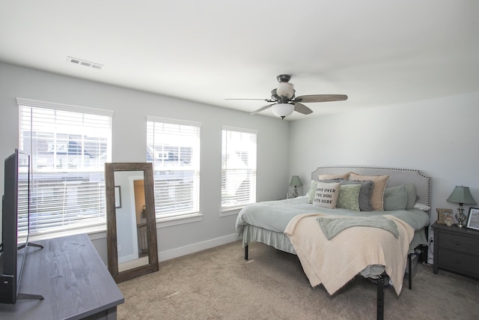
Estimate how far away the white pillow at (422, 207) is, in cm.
348.8
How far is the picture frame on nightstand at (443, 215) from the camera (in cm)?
333.0
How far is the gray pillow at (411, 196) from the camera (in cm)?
353.3
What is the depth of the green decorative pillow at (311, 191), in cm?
400.2
